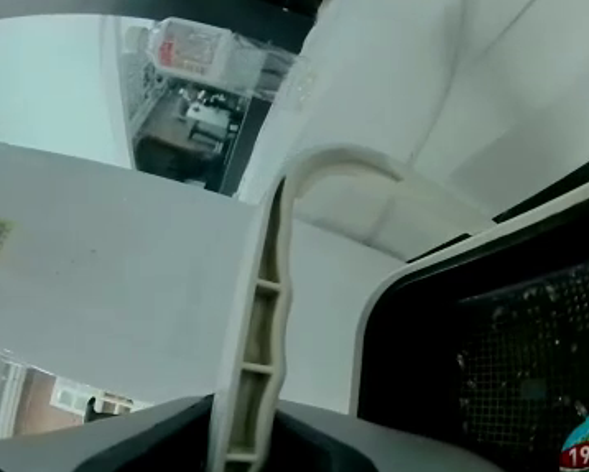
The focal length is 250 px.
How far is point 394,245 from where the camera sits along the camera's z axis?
16.77 inches

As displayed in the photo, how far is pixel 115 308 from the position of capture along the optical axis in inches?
7.89

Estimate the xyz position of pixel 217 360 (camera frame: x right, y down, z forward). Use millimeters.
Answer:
(-75, 128, 224)

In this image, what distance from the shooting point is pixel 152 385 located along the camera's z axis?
18.3 cm

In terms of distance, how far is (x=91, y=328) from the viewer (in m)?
0.18

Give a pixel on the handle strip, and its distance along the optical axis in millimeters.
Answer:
(259,354), 85 millimeters

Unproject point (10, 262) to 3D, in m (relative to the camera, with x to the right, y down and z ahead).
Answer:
(-0.305, 0.014, 0.161)

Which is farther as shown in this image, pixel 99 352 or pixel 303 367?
pixel 303 367

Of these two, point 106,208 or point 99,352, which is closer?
point 99,352

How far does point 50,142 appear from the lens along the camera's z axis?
0.69m

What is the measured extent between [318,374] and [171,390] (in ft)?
0.55

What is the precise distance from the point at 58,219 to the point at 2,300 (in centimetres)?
11.4

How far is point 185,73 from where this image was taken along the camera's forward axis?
0.798ft

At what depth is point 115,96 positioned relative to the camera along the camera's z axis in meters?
0.56

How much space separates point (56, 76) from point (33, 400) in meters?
4.30

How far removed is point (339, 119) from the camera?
269mm

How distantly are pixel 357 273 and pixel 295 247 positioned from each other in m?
0.10
